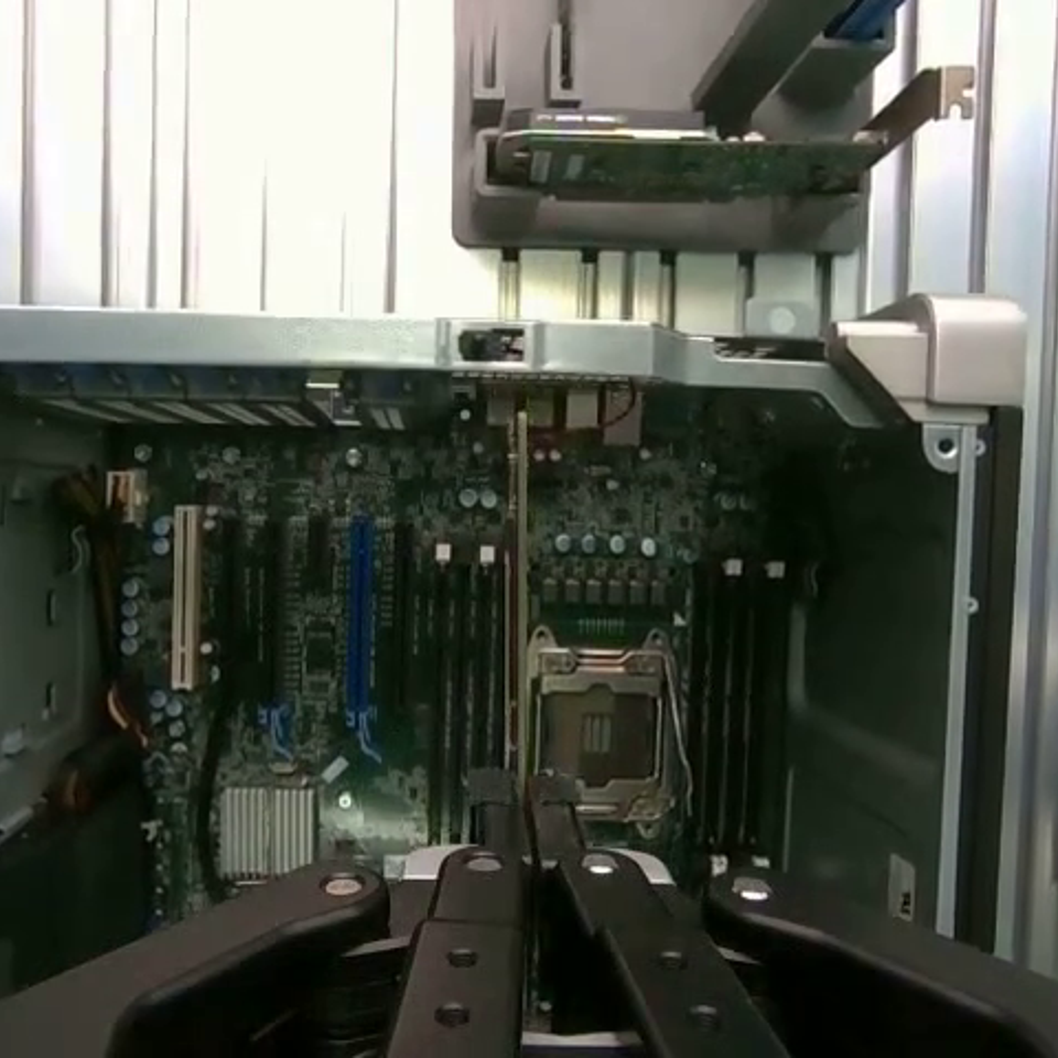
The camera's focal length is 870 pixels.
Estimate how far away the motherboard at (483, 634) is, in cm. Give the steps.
Physical span ≈ 31.5 cm
Opposite edges: (129, 675), (784, 601)
Span in the image = √((784 - 129)² + (675 - 601)²) = 659 px
Distance = focal length × physical span / span in the image = 870 × 31.5 / 659 = 41.6 cm
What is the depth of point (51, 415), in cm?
34.6
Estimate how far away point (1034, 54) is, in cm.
43.8
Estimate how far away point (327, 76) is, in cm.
42.7
